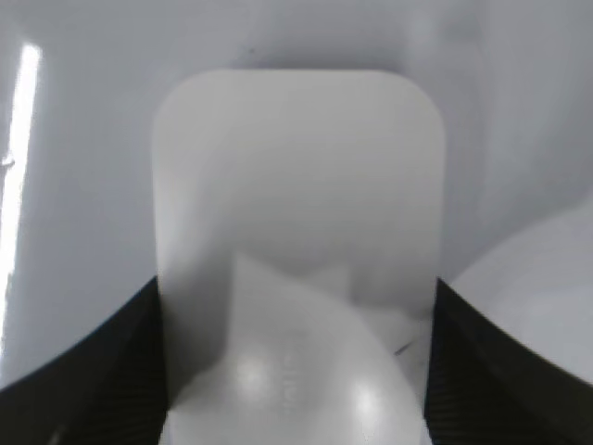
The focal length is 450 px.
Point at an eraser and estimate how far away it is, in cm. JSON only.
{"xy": [296, 213], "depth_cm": 9.7}
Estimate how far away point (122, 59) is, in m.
0.114
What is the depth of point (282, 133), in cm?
9.5
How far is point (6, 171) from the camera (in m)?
0.126
